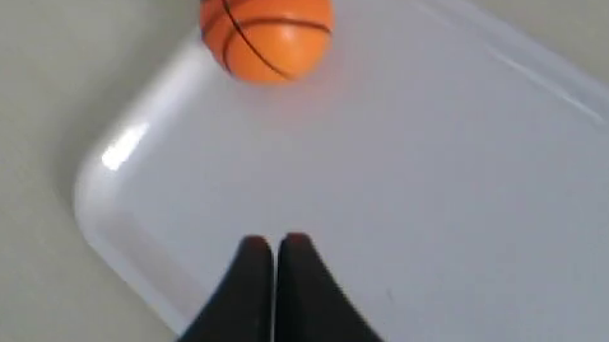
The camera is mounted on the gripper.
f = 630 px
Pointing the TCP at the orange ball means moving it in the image up.
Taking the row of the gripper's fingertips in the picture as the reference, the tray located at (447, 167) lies above it.
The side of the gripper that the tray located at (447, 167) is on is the right.
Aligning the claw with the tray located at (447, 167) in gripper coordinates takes 7.7 cm to the right and 4.7 cm down.
